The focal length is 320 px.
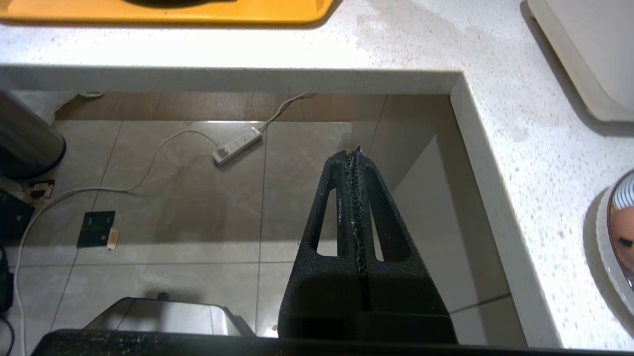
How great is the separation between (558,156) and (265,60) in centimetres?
31.5

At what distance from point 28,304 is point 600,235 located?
135.4 cm

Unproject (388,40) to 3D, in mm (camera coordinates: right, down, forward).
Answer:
(82, -165, 379)

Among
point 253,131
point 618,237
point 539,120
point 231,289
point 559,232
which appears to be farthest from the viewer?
point 253,131

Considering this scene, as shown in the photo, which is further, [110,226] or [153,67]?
[110,226]

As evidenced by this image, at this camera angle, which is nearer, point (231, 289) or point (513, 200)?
point (513, 200)

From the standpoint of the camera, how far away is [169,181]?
1.200 metres

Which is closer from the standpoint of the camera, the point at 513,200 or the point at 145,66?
the point at 513,200

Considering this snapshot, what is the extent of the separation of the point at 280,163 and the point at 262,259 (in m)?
0.385

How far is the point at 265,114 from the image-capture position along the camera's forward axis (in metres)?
1.391

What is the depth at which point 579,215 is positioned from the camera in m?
0.281

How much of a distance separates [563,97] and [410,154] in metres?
0.272

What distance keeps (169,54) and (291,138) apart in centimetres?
99.1

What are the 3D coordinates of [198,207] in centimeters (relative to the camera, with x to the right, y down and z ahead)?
(-43.8, 10.2, 115.6)

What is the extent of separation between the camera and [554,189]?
0.293 m

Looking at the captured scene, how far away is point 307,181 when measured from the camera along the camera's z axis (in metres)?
1.237

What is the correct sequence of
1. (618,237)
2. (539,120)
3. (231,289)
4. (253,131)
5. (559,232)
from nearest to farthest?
(618,237) < (559,232) < (539,120) < (231,289) < (253,131)

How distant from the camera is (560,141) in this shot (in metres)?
0.321

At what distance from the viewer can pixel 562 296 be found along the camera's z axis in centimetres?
24.6

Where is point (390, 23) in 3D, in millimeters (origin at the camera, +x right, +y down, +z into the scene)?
(88, -193, 395)

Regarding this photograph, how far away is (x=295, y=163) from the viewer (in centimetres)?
127.4

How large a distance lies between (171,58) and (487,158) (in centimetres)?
34.7

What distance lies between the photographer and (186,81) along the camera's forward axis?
0.356 metres
